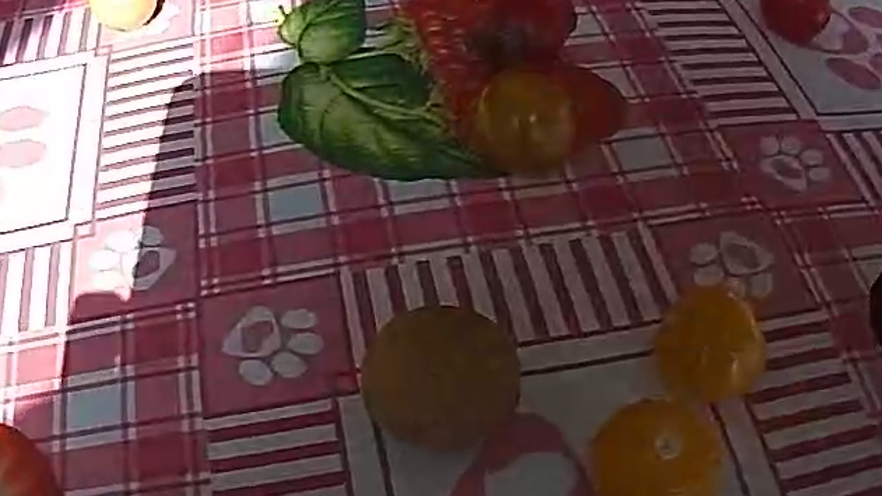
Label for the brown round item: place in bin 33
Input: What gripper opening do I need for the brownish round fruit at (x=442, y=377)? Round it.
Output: around 3 cm
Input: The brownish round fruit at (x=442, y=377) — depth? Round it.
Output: around 14 cm
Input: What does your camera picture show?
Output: It shows several round fruits or vegetables scattered on a red, pink and white patterned tablecloth.
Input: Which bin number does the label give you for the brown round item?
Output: Bin 33
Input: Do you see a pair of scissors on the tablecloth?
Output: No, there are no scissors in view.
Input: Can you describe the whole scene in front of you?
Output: A tablecloth with checks, stripes and flower-like paw shapes fills the view, with round brown, orange, yellow and red items resting on it. Bright sunlight falls on the upper left, while most of the cloth is in shade. Near the top, there are large green leaves beside something red.
